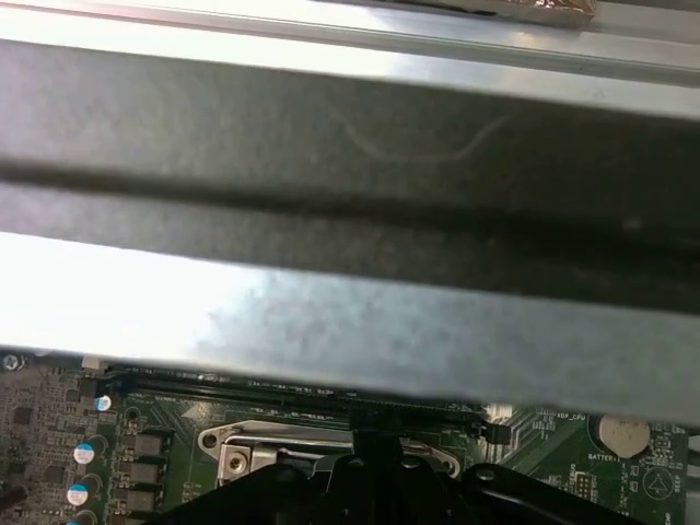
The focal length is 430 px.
Question: What is the depth value of the spot at (x=38, y=429) (inches)?
Answer: The camera is 6.7 in from the spot at (x=38, y=429).

Question: What distance is the spot at (x=131, y=400) from the camera at (inches)?
Answer: 6.8 in, roughly.

Question: Where along the depth axis is the spot at (x=242, y=389), counting from the camera (inches)?
Answer: Maybe 6.6 in.

Question: how far away is the spot at (x=410, y=419) from the spot at (x=242, y=389)
(Unit: inches)
Answer: I'd say 2.7 in.

Question: Depth to the spot at (x=410, y=419), please. (Unit: inches)
Answer: The depth is 6.9 in.

Question: Tell me the distance from the camera to the spot at (x=496, y=442). (Unit: inches)
Answer: The camera is 6.6 in from the spot at (x=496, y=442).

